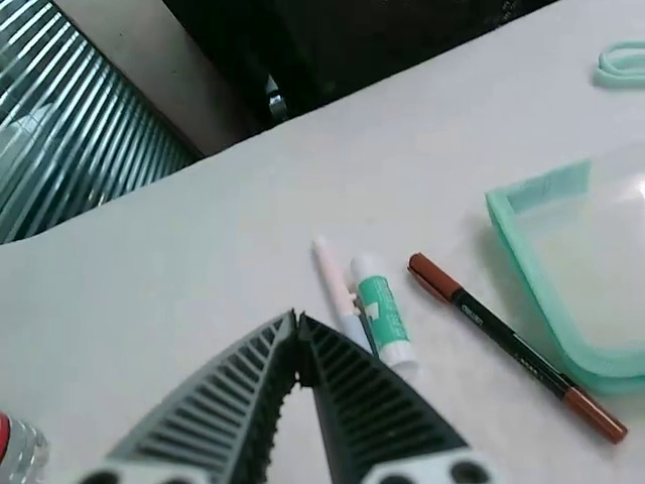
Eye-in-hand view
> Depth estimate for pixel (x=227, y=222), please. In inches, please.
Approximately 15.6 inches.
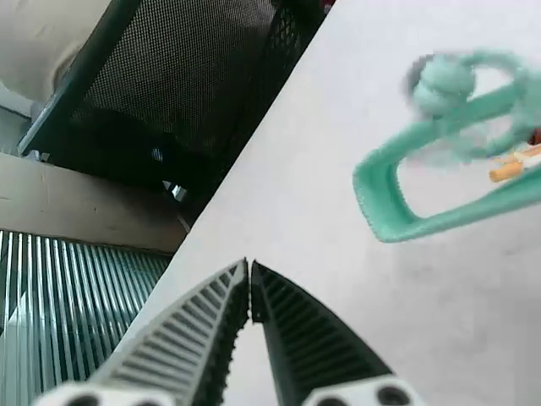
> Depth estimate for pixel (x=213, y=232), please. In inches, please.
Approximately 18.0 inches.
